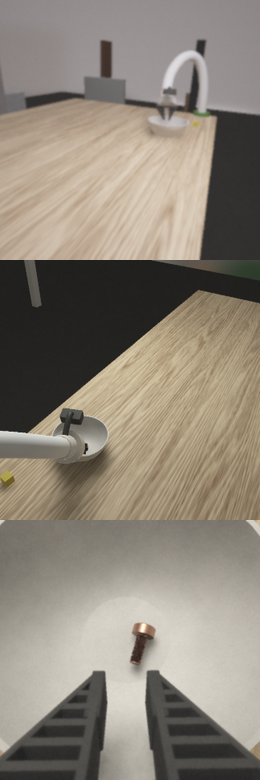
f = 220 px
### Please estimate how far the surface at (15, 606) lies from the bowl located at (88, 608). Tell me briefly.
Close to 1.9 in.

### Give the depth of the bolt located at (142, 636) relative to the camera. Tell me briefly.
It's roughly 5.5 in from the lens.

### If I drew a straight line from the surface at (215, 536) to the surface at (167, 599), how long would it be? Tell me briefly.
Close to 1.9 in.

### Could you figure out which of the surface at (190, 598) and the surface at (215, 536) is farther away? Tell me briefly.
The surface at (190, 598) lies farther out.

### I wonder if the bowl located at (88, 608) is further away from the camera than the surface at (15, 606).
yes

### Please compute the straight-line distance between the surface at (203, 569) and the bolt located at (142, 636). Tell me briefly.
They're about 2.3 in apart.

### What's the distance from my viewpoint to the surface at (203, 569)? Tell me briefly.
Maybe 5.4 in.

### Need the farther of the surface at (150, 640) and the surface at (17, 533) from the camera. Tell me briefly.
The surface at (150, 640) sits farther back.

